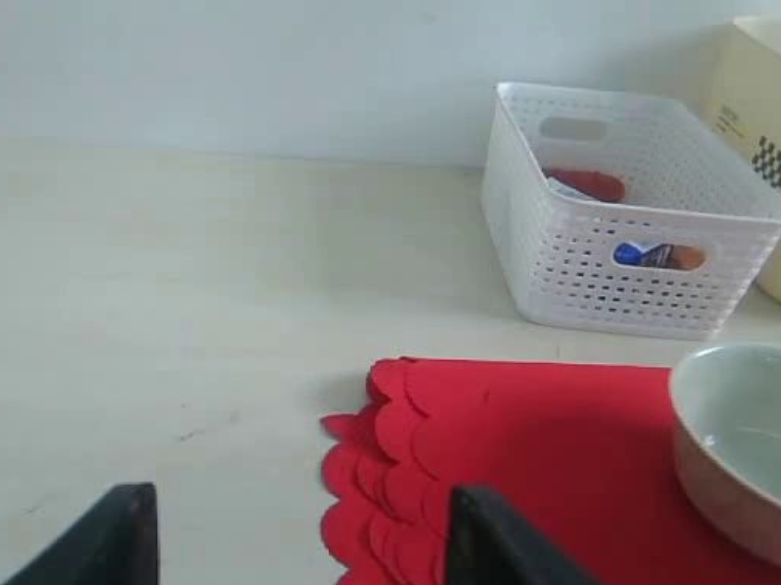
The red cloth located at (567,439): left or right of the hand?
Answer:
right
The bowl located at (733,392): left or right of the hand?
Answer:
right
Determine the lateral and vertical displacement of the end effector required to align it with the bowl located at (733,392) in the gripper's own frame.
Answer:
right: 21.3 cm; down: 8.8 cm
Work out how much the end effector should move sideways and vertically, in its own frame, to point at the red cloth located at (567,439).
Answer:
right: 13.4 cm; down: 11.3 cm
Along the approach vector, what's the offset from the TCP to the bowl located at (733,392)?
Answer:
roughly 24.7 cm
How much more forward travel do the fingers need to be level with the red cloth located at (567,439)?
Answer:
roughly 24.5 cm
